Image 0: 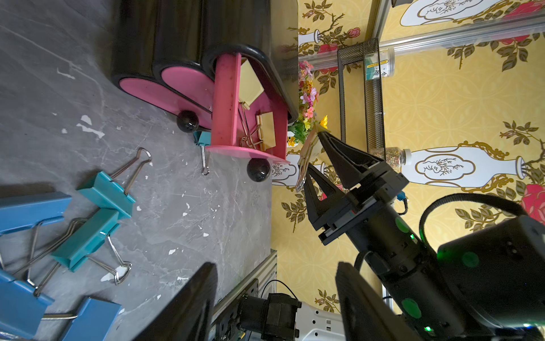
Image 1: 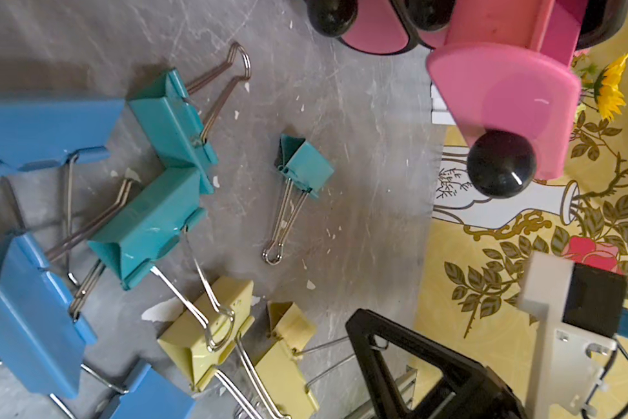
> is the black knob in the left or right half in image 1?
right
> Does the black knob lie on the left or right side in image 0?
left
